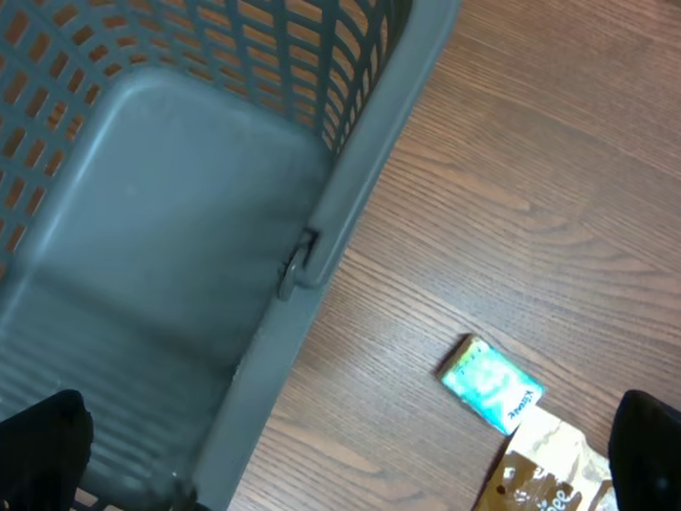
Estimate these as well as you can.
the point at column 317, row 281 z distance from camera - 0.156 meters.
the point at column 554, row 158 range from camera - 0.453 meters.
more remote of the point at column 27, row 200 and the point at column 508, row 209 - The point at column 508, row 209.
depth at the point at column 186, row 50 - 0.379 meters.
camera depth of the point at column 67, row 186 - 0.414 meters.
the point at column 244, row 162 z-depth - 0.426 meters.
